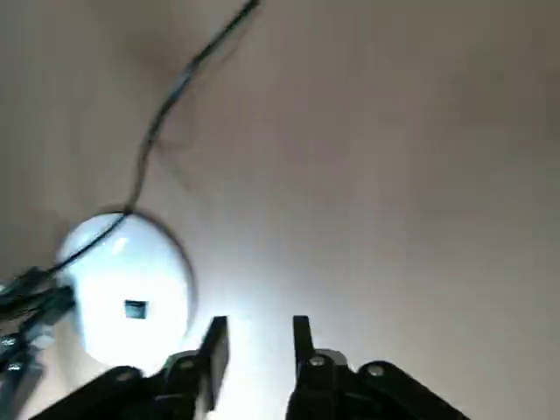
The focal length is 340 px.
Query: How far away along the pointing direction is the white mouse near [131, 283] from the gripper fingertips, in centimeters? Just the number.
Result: 13.5
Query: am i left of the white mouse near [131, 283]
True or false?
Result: False.
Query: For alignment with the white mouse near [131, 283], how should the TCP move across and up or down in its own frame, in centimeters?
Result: left: 12.2 and down: 2.4
